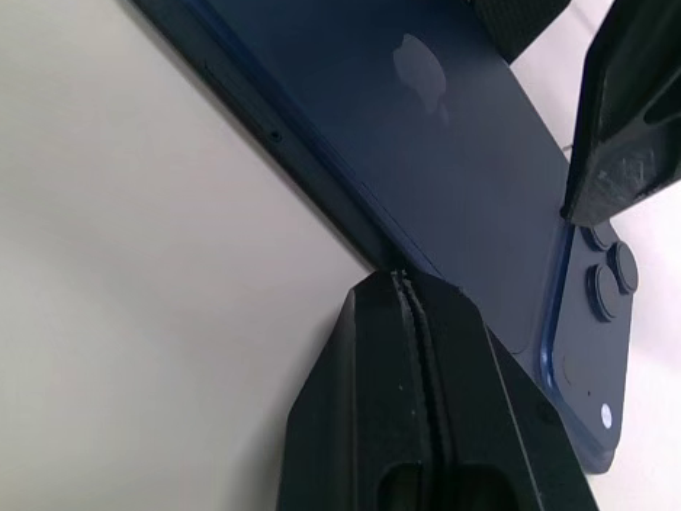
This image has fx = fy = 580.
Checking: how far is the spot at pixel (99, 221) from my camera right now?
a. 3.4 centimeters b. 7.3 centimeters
b.
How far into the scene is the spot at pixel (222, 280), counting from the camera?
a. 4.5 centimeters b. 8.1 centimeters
b.
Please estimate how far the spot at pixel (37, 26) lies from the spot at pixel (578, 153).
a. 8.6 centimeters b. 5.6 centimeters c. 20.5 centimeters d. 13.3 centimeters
a.
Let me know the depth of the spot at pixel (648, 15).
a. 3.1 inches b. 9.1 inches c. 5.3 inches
a.
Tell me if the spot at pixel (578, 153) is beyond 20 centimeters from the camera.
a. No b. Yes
a.
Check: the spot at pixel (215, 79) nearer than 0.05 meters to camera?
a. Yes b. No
b.
